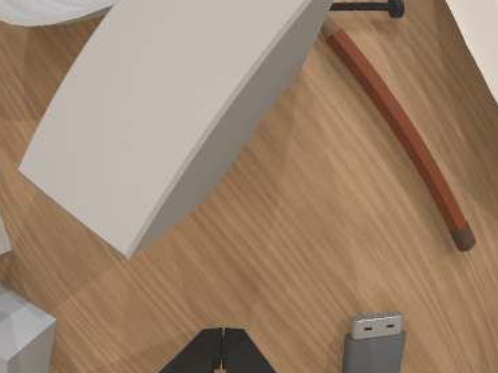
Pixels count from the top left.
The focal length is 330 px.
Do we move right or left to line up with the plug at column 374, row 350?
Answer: right
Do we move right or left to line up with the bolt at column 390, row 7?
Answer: right
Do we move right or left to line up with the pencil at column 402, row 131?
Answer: right
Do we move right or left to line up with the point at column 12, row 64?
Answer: left
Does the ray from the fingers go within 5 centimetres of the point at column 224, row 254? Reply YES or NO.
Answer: YES
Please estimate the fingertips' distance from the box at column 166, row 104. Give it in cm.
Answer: 10.7
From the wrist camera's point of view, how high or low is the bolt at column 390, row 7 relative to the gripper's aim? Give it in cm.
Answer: 13.7 up
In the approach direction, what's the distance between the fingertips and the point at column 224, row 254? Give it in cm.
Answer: 0.7
